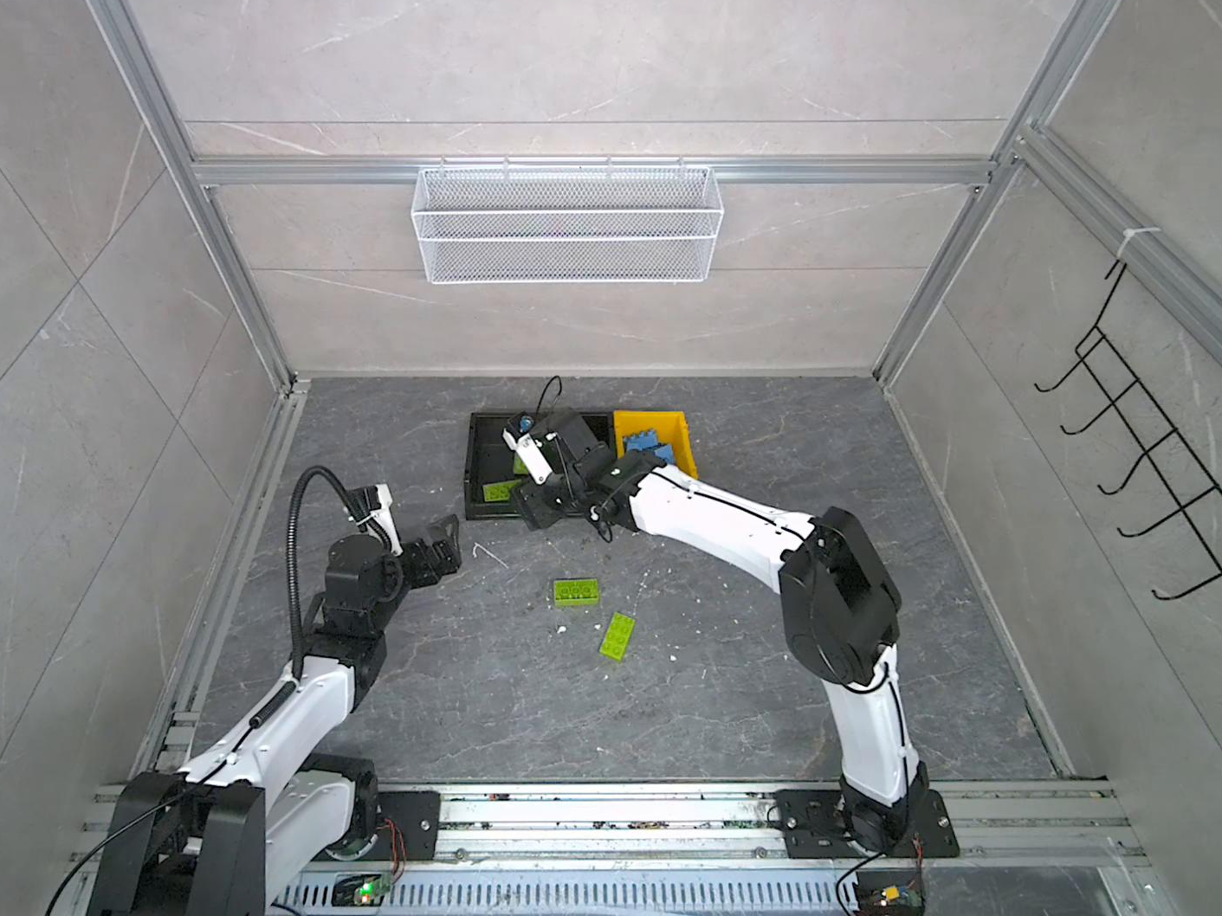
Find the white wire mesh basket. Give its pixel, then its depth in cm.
(483, 239), 101.3 cm
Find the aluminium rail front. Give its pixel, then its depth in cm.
(611, 850), 74.0 cm
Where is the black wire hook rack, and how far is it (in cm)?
(1095, 351), 78.6 cm
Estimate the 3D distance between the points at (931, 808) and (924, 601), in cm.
28.7
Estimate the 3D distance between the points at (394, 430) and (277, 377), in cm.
28.4
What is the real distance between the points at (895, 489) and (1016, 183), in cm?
49.9
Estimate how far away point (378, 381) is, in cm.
122.7
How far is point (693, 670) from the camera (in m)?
0.872
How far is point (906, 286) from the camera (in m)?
1.117
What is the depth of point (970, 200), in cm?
98.5
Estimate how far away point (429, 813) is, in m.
0.754
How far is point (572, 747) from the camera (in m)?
0.810
